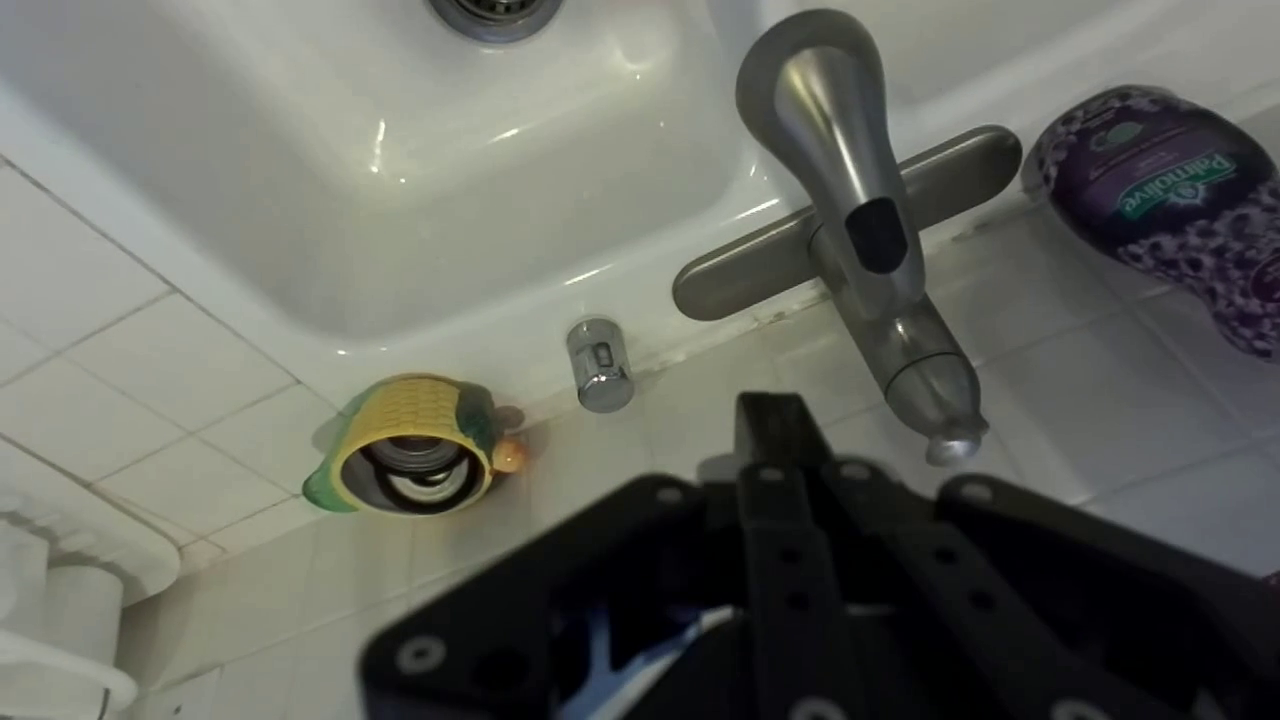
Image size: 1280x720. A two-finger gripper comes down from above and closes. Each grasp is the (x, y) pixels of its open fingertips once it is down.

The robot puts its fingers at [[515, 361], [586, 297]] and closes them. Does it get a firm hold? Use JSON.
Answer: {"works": false, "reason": "misses"}

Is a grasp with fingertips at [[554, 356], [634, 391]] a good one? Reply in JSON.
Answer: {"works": true}

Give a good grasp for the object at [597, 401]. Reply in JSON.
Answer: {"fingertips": [[559, 372], [642, 361]]}

